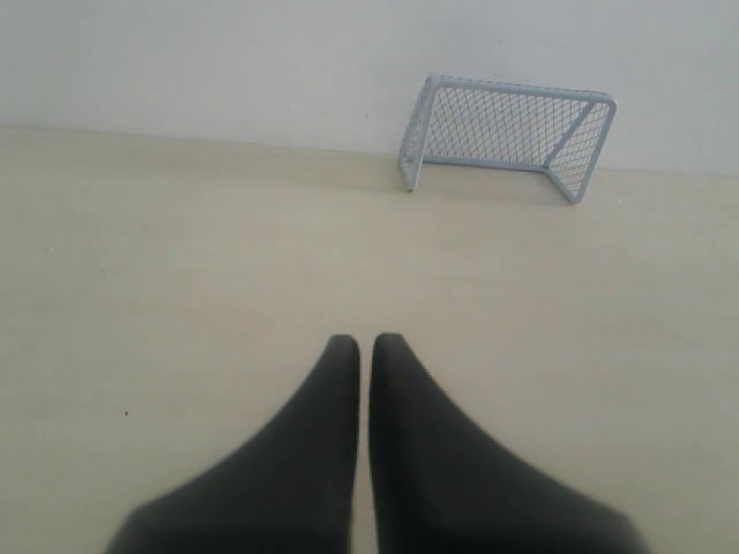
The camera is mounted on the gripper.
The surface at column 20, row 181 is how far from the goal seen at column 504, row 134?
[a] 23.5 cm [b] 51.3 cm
b
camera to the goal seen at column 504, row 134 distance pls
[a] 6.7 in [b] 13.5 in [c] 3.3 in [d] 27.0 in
d
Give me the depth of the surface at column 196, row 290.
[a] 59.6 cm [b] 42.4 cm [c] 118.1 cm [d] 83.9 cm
b
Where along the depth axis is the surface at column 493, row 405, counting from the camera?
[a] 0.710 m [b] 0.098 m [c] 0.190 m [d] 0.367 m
d
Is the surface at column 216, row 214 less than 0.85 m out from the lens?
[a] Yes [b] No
a
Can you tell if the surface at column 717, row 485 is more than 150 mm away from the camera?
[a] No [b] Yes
b
